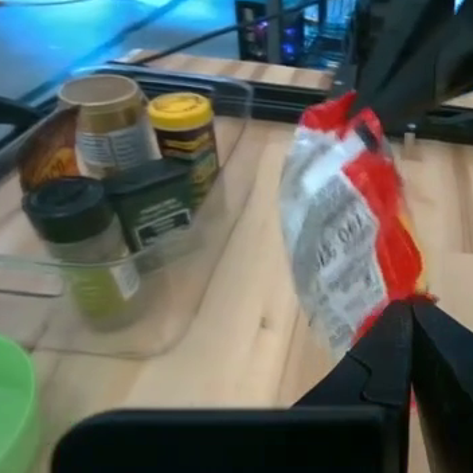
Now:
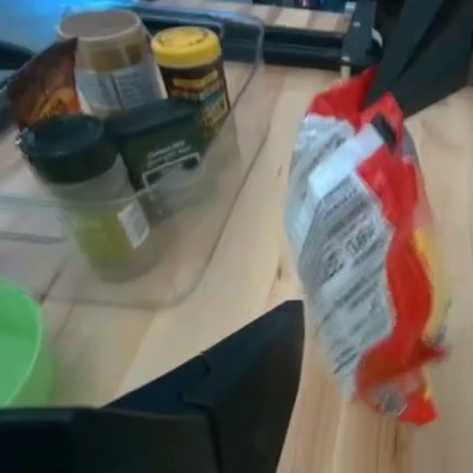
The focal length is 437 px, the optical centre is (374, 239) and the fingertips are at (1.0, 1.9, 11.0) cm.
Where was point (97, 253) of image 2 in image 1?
[89, 307]
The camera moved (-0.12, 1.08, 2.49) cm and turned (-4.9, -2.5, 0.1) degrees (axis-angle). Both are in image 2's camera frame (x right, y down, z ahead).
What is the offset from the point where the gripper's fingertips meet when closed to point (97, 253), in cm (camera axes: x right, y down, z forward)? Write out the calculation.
Same point in image 1: (89, 307)
Lens distortion: small
Without the rotation = (89, 307) rotated by (4.9, 2.5, -0.1) degrees = (118, 268)
Shift in x = 118 - 97 = 21 px
Pixels from centre = 118 - 374 = -256 px
Depth = (focal length · move right - pixels from centre · move ahead) / shift = (437 · (-0.12) - (-256) · 2.49) / 21 = (-52.44 - (-637.44)) / 21 = 585 / 21 = 27.9 cm
Right of the camera ≈ -17.9 cm
Down from the camera ≈ 0.9 cm
From the fingertips = (right, down, depth) - fingertips = (-17.9, 0.9, 27.9) - (1.0, 1.9, 11.0) = (-18.9, -1.0, 16.9) cm
Between the fingers? no
